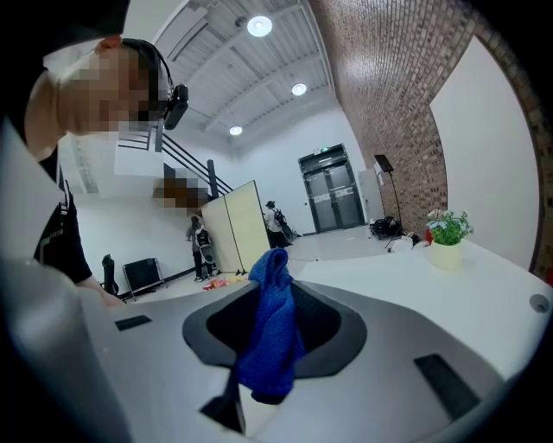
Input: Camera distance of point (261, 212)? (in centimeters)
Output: 234.8 centimeters
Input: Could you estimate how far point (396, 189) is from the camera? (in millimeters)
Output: 2158 millimeters
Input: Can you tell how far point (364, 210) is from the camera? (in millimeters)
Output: 4317 millimeters
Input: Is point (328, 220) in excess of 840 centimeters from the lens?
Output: no
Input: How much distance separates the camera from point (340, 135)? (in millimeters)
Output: 4241 millimeters
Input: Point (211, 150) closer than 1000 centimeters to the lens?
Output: yes
